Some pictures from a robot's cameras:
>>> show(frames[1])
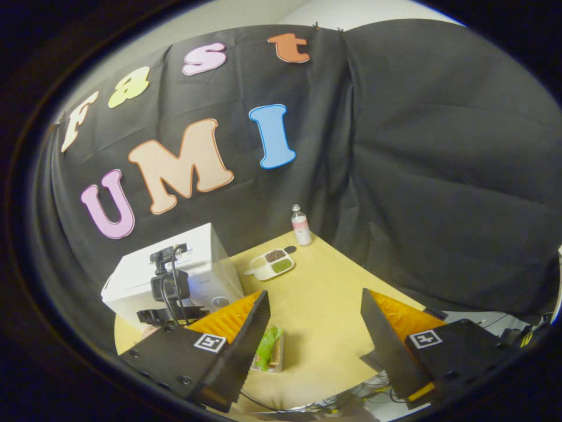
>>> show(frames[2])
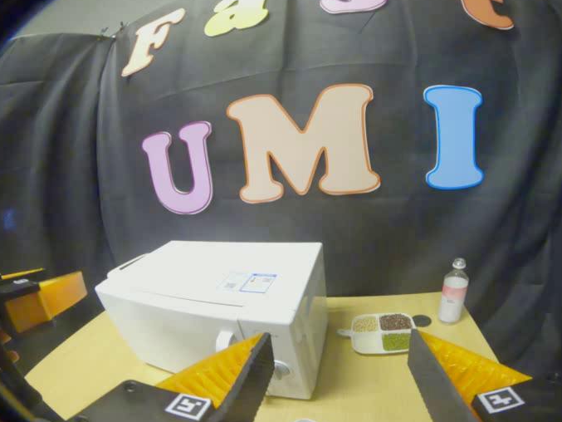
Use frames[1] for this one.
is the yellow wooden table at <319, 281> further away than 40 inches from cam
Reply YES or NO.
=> NO
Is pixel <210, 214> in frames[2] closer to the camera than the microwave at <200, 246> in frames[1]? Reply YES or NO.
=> NO
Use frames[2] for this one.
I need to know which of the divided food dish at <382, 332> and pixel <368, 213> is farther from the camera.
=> Pixel <368, 213>
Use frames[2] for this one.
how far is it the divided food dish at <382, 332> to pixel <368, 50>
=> 31.3 inches
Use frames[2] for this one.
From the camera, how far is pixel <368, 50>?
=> 21.2 inches
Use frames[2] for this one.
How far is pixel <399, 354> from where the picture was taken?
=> 17.8 inches
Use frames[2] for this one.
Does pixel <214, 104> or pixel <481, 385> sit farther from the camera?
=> Pixel <214, 104>
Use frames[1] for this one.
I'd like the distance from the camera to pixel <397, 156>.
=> 26.7 inches
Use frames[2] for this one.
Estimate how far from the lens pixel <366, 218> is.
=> 25.9 inches
